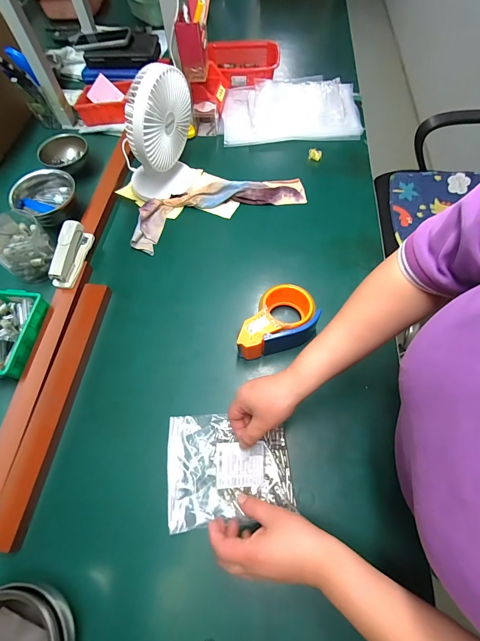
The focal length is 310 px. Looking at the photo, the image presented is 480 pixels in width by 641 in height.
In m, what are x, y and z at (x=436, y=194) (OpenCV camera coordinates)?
(0.665, -0.426, 1.058)

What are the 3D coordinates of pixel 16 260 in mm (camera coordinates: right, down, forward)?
(-394, -105, 543)

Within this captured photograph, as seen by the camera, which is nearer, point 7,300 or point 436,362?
point 436,362

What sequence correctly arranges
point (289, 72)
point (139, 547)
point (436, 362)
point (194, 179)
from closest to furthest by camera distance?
point (436, 362) → point (139, 547) → point (194, 179) → point (289, 72)

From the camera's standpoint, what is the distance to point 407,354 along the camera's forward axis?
0.264 meters

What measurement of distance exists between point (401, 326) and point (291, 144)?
59.6cm

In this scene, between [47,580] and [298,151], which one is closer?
[47,580]

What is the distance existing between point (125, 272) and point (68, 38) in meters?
1.028

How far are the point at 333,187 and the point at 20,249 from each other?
636 mm

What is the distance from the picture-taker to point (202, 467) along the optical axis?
0.444m

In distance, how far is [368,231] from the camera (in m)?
0.623

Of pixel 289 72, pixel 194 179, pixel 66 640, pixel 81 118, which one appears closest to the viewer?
pixel 66 640

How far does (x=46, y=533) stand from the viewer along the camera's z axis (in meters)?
0.428

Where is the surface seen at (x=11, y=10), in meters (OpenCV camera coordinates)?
(-0.451, -0.610, 0.608)

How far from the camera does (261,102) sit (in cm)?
76.2

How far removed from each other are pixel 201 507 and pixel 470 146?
4.223ft

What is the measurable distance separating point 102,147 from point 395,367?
33.88 inches

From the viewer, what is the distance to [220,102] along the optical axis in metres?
0.782

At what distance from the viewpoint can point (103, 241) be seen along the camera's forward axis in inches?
25.04

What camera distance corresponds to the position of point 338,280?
57.8 centimetres

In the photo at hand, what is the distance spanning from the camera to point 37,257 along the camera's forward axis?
1.879ft

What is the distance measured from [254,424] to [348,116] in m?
0.759

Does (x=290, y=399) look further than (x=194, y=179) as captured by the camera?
No
